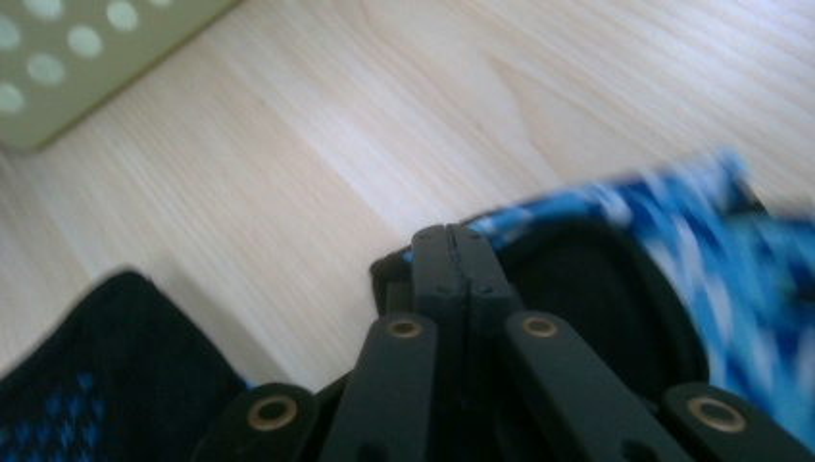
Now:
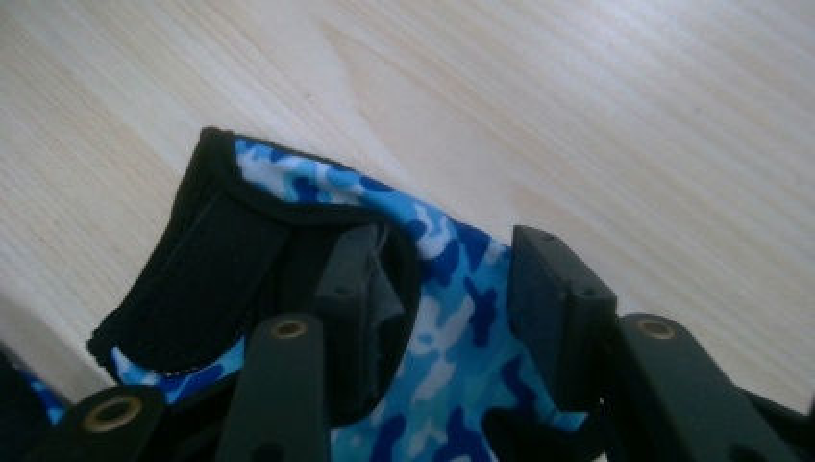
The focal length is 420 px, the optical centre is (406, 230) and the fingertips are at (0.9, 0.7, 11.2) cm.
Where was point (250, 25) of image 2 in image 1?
[425, 62]
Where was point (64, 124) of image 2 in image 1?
[261, 149]
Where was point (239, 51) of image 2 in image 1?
[416, 85]
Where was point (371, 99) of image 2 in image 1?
[543, 131]
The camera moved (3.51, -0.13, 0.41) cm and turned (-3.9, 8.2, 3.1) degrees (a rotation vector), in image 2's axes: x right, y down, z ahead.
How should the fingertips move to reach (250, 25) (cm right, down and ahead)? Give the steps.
Match in image 1: (425, 62)
Lens distortion: small
With the camera's turn undone = (425, 62) rotated by (3.9, -8.2, -3.1) degrees = (354, 28)
Parallax in x = 354 - 250 = 104 px
Pixels from centre = 354 - 406 = -52 px
Depth = (focal length * move right - pixels from centre * move ahead) / parallax = (420 * 3.51 - (-52) * 0.41) / 104 = (1474.2 - (-21.32)) / 104 = 1495.52 / 104 = 14.4 cm
Right of the camera = (x - centre x) * depth / focal length = (250 - 406) * 14.4 / 420 = -5.3 cm
Down from the camera = (y - centre y) * depth / focal length = (25 - 230) * 14.4 / 420 = -7.0 cm
From the fingertips = (right, down, depth) - fingertips = (-5.3, -7.0, 14.4) - (0.9, 0.7, 11.2) = (-6.2, -7.7, 3.2) cm
Between the fingers? no
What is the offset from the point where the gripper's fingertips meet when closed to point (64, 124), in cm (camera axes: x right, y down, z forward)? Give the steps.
Match in image 1: (261, 149)
Lens distortion: small
With the camera's turn undone = (261, 149) rotated by (3.9, -8.2, -3.1) degrees = (181, 123)
Parallax in x = 181 - 64 = 117 px
Pixels from centre = 181 - 406 = -225 px
Depth = (focal length * move right - pixels from centre * move ahead) / parallax = (420 * 3.51 - (-225) * 0.41) / 117 = (1474.2 - (-92.25)) / 117 = 1566.45 / 117 = 13.4 cm
Right of the camera ~ -11.1 cm
Down from the camera ~ -3.4 cm
From the fingertips = (right, down, depth) - fingertips = (-11.1, -3.4, 13.4) - (0.9, 0.7, 11.2) = (-12.0, -4.1, 2.2) cm
Between the fingers? no
